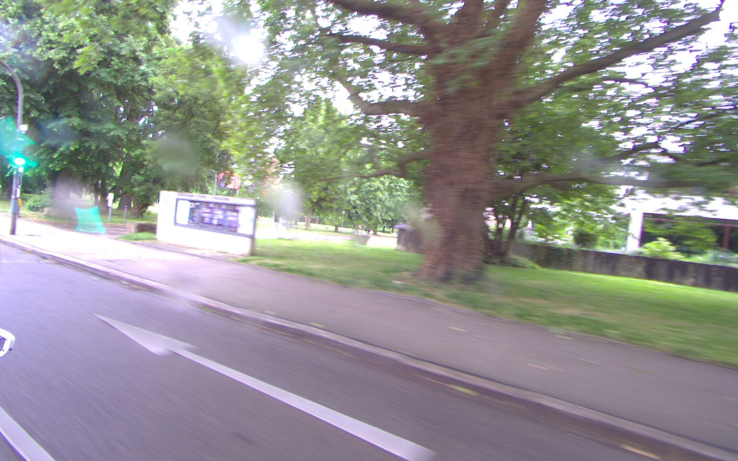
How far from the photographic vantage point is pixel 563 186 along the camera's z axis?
1088 cm

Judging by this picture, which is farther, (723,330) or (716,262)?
(716,262)

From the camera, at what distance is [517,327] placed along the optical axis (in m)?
6.58

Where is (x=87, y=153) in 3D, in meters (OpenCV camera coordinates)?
(-17.09, -5.05, 22.91)

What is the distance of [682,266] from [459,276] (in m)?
18.2

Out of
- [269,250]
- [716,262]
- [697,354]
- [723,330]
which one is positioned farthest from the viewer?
[716,262]

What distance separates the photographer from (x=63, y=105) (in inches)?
856

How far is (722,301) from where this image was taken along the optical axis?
13601 millimetres

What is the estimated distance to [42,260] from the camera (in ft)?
30.3

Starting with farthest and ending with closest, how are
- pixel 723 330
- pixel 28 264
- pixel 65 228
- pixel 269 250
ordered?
pixel 65 228 → pixel 269 250 → pixel 28 264 → pixel 723 330

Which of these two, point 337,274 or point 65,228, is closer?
point 337,274

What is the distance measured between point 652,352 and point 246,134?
12036 mm

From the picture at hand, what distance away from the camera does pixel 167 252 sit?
39.5 feet

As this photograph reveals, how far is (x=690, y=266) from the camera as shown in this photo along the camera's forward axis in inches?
794

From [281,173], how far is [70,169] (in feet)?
50.0

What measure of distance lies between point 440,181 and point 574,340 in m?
4.13

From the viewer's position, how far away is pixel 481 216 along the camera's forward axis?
30.6 feet

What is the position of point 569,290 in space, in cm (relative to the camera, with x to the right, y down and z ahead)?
(645, 154, 1232)

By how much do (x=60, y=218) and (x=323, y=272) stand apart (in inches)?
674

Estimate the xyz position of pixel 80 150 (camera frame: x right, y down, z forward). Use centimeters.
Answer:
(-1674, -500, 2187)

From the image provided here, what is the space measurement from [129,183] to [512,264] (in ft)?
80.5

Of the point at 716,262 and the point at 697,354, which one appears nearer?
the point at 697,354

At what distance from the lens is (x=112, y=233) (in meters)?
16.9
